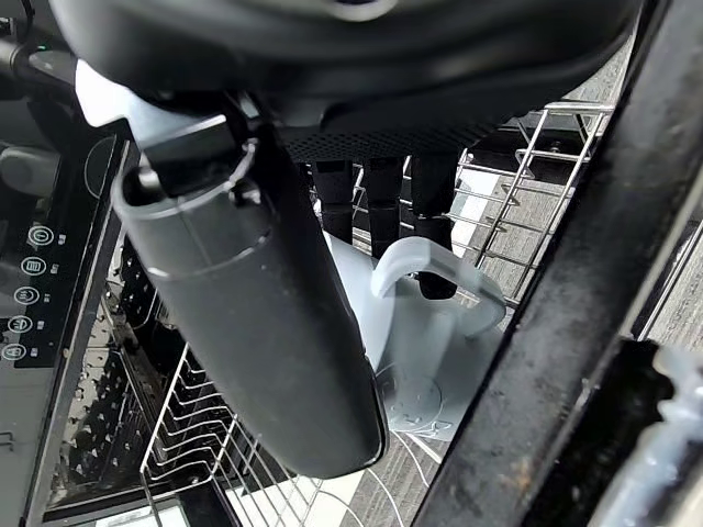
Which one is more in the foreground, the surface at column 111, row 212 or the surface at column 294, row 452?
surface at column 294, row 452
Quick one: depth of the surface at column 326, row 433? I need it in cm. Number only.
8.2
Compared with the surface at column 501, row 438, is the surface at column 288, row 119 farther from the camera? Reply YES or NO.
NO
